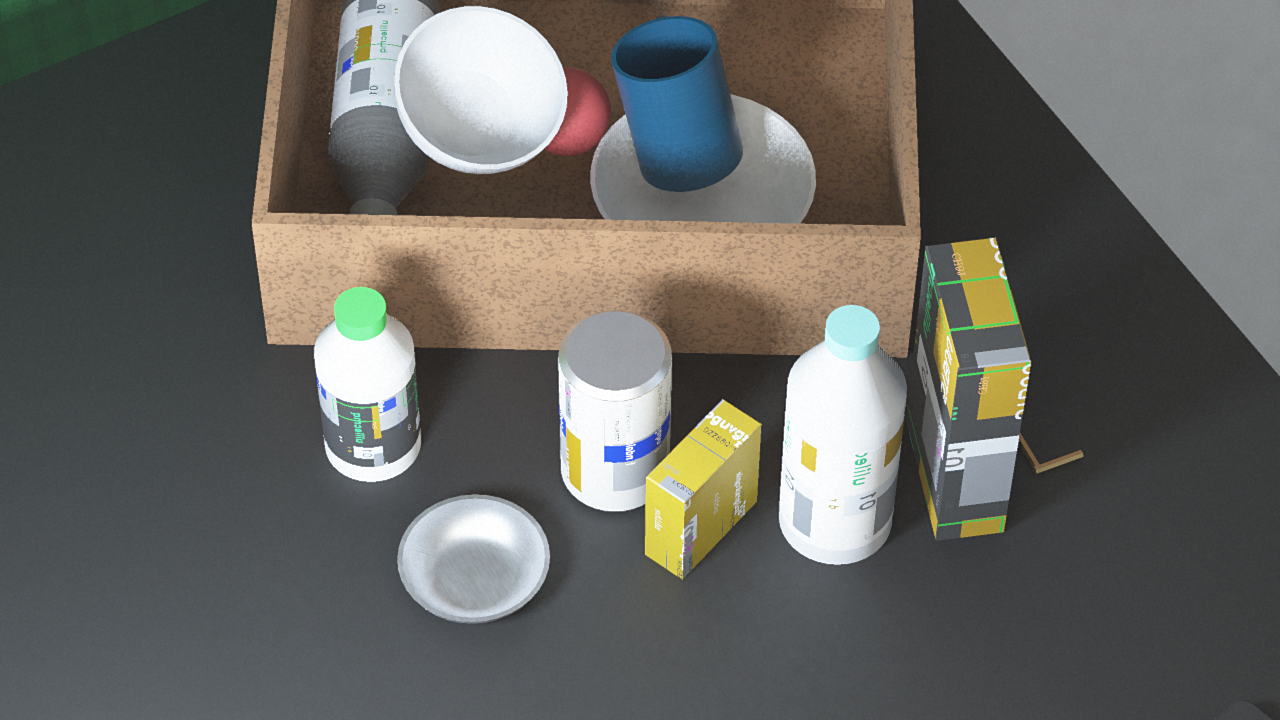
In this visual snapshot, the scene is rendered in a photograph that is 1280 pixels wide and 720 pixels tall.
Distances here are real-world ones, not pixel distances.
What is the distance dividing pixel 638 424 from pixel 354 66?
1.161ft

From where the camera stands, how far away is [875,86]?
2.296 meters

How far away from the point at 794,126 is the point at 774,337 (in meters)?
0.186

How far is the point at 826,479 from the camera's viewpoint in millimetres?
2005

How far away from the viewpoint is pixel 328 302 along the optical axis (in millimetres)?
2134

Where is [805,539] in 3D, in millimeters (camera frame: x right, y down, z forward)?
(99, 107, 2063)

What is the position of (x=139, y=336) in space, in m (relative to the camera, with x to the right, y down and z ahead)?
(-0.314, -0.015, 2.173)

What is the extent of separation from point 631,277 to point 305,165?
268 millimetres

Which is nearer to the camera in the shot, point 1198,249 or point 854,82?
point 854,82

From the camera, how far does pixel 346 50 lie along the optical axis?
2241 millimetres

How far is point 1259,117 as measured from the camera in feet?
10.343

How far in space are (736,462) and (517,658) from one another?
0.566ft

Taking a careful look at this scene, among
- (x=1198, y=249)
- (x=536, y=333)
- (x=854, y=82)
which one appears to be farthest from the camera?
(x=1198, y=249)

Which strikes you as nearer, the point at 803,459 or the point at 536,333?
the point at 803,459

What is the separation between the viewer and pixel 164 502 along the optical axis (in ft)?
6.882

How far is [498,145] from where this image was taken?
219.7 centimetres

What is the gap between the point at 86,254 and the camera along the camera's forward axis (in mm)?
2212
